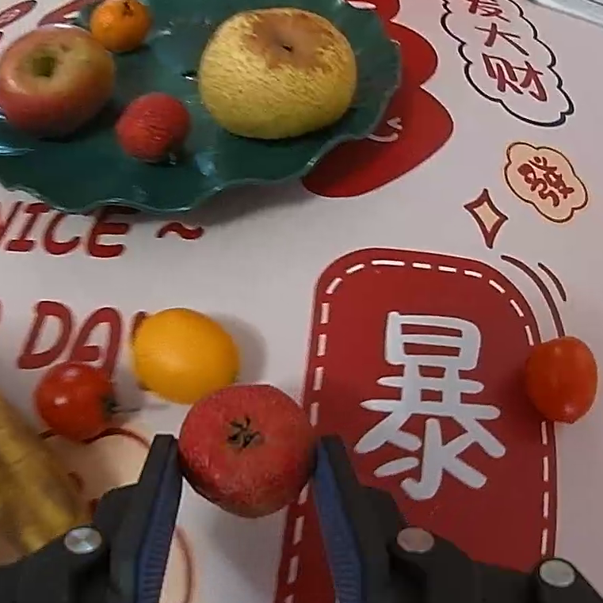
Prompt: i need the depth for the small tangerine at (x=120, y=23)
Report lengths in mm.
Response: 260 mm

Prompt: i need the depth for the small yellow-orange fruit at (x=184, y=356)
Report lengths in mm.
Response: 151 mm

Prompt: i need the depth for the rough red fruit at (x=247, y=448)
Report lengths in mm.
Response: 110 mm

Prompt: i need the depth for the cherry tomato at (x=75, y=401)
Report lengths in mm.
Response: 153 mm

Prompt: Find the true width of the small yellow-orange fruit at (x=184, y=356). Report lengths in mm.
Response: 36 mm

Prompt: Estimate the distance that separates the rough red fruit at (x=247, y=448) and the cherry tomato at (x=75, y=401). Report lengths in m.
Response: 0.072 m

